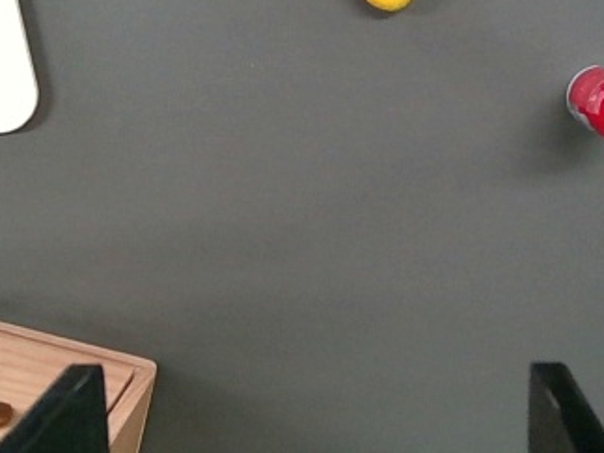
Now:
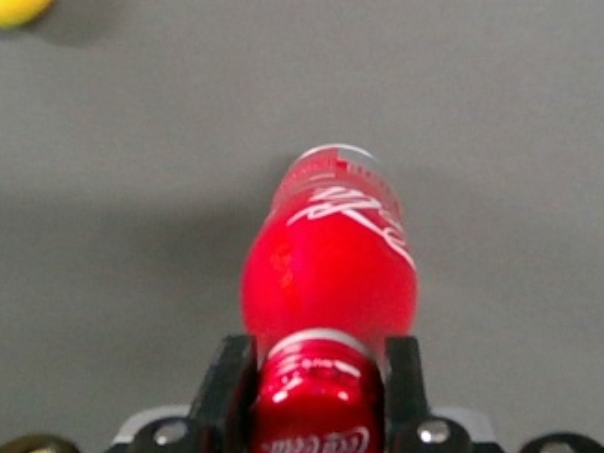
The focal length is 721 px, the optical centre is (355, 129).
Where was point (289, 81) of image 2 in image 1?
[558, 5]
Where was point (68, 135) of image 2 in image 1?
[433, 65]
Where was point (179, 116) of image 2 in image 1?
[496, 40]
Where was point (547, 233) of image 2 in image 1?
out of view
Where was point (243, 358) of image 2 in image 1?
on the gripper
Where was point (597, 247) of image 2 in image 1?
out of view
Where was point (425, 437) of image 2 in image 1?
on the gripper
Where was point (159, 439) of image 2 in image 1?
on the gripper
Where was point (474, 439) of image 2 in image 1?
on the gripper
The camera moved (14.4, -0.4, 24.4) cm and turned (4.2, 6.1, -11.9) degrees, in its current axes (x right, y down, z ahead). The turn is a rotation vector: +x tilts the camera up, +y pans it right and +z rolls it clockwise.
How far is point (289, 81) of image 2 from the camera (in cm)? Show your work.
Match in image 1: (558, 5)
Lens distortion: small
Corrected for the turn = (558, 5) rotated by (-4.2, -6.1, 11.9) degrees = (491, 96)
Shift in x = 491 - 289 = 202 px
Pixels from centre = 491 - 355 = 136 px
Depth = (focal length × move right - pixels from centre × move ahead) / shift = (721 × 14.4 - 136 × 24.4) / 202 = (10382.4 - 3318.4) / 202 = 7064 / 202 = 35.0 cm
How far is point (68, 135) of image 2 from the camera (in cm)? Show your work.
Match in image 1: (433, 65)
Lens distortion: small
Corrected for the turn = (433, 65) rotated by (-4.2, -6.1, 11.9) degrees = (362, 127)
Shift in x = 362 - 68 = 294 px
Pixels from centre = 362 - 355 = 7 px
Depth = (focal length × move right - pixels from centre × move ahead) / shift = (721 × 14.4 - 7 × 24.4) / 294 = (10382.4 - 170.8) / 294 = 10211.6 / 294 = 34.7 cm
